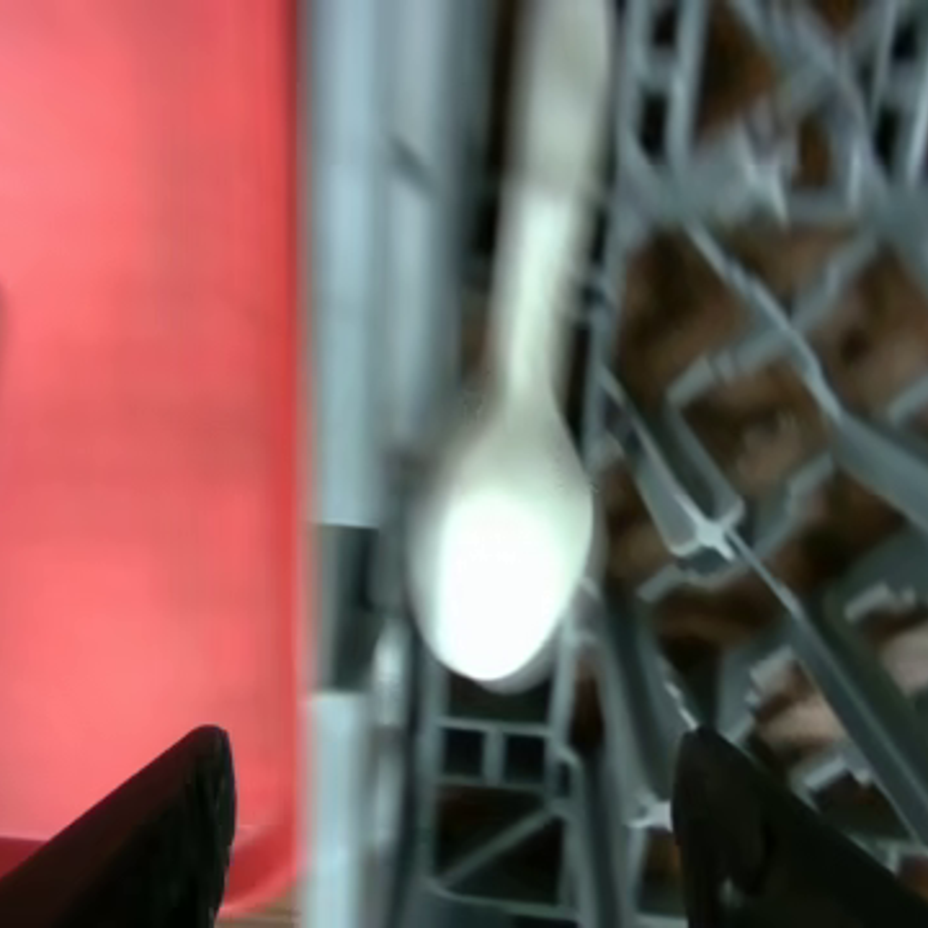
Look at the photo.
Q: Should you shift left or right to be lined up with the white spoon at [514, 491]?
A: right
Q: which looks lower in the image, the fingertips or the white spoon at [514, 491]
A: the fingertips
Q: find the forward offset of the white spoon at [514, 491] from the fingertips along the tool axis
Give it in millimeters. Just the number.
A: 78
